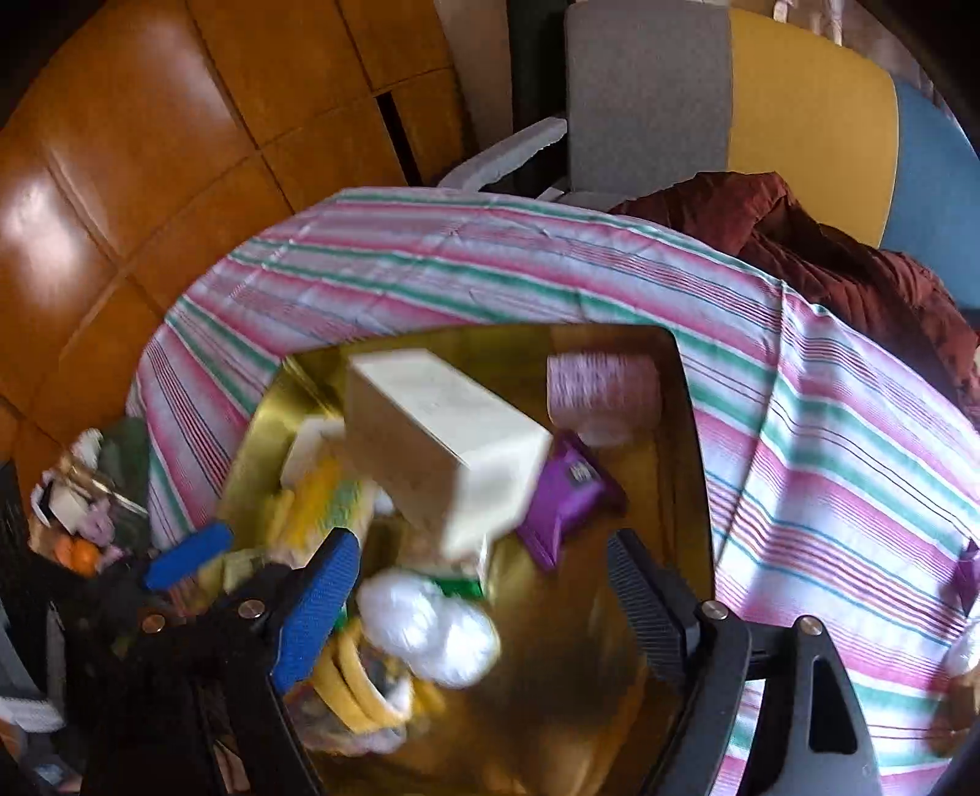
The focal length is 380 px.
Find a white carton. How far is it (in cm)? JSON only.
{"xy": [454, 454], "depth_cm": 13.5}
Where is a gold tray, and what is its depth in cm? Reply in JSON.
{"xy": [569, 714], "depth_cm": 14.8}
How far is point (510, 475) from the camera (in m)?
0.149
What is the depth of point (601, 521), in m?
0.198
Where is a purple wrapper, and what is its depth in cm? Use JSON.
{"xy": [576, 485], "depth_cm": 17.9}
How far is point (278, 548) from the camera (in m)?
0.174
